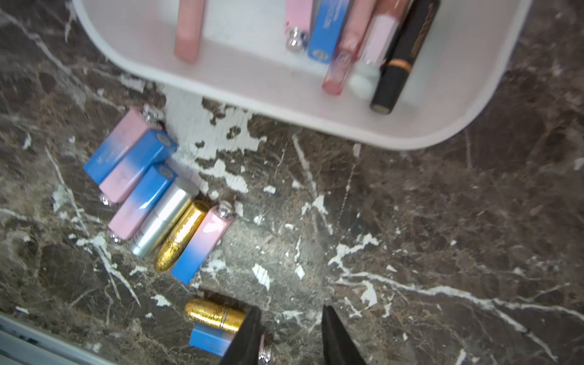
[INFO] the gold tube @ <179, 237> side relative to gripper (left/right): Left
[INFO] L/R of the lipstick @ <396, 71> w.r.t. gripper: Right
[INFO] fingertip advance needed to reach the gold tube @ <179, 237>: 8.1 centimeters
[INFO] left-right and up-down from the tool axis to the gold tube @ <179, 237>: Left by 10.1 centimeters, down by 3.6 centimeters
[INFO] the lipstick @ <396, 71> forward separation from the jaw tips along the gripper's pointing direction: 11.1 centimeters
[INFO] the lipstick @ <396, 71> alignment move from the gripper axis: Right by 7.9 centimeters, up by 8.9 centimeters
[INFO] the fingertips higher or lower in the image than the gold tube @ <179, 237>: Lower
